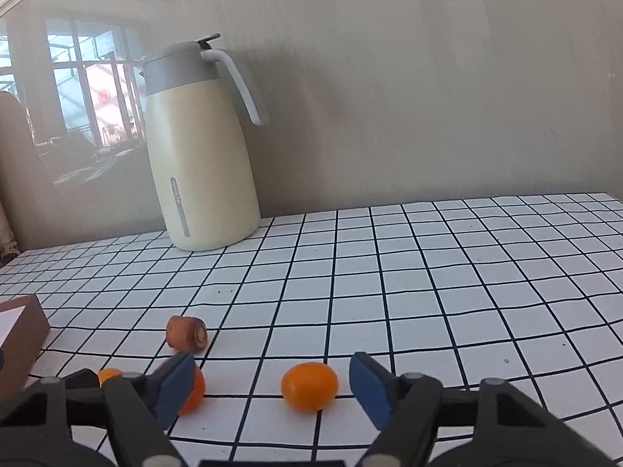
To drag the cream thermos jug away from the centre of the photo, which way should it be pulled, right or left?
A) left B) right
Answer: A
If a scanner read the photo column by column starting from the left, which would it reach first: the cream thermos jug or the small oval orange fruit at (308,383)?
A) the cream thermos jug B) the small oval orange fruit
Answer: A
